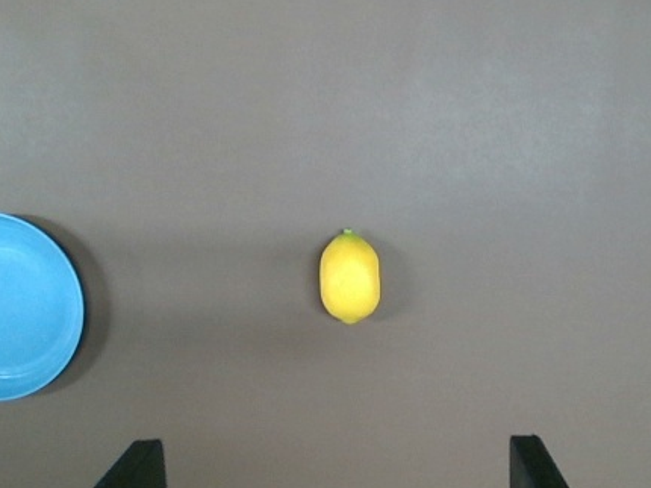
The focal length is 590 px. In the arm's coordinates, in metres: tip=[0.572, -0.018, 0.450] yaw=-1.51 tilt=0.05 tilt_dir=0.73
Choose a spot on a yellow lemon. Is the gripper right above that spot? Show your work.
Yellow lemon: at (350, 278)
Spot straight below the gripper: (375, 261)
Offset right in the picture ≈ -0.022 m
Offset up in the picture ≈ -0.014 m
Picture right, in the arm's axes = (cos(yaw), sin(yaw)) = (cos(-1.51), sin(-1.51)) = (0.061, -0.998)
Picture up, in the arm's axes = (-sin(yaw), cos(yaw)) = (0.998, 0.061)
Move = offset right × picture right + offset up × picture up = -0.022 × (0.061, -0.998) + (-0.014) × (0.998, 0.061) = (-0.015, 0.021) m
New position = tip + move = (0.572, -0.018) + (-0.015, 0.021) = (0.557, 0.003) m
Distance to move = √((-0.015)² + 0.021²) = 0.026 m
Lined up (within 0.02 m)? 0.026 ≥ 0.02, so no
